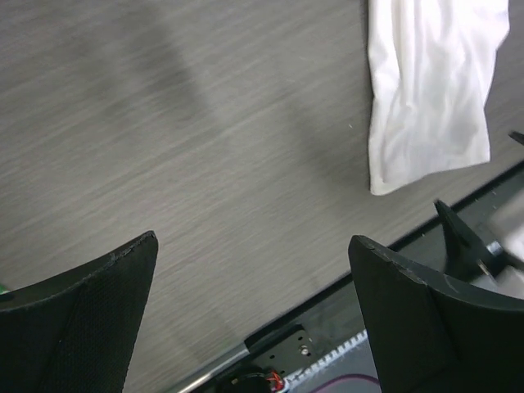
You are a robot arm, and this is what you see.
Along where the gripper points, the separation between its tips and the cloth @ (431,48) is one hundred eighty-seven millimetres.
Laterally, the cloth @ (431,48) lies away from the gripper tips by one hundred forty-eight millimetres to the right.
